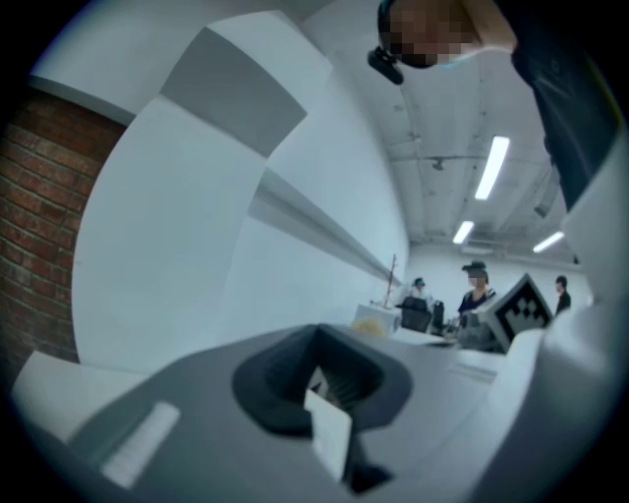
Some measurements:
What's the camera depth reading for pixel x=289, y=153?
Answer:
about 49 cm
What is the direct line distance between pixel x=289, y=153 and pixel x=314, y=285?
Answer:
about 71 cm
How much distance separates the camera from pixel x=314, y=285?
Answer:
about 89 cm
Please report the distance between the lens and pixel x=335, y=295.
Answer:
about 112 cm
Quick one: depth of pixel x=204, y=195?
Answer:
about 30 cm
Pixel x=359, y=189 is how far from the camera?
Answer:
about 98 cm
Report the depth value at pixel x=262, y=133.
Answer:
about 34 cm
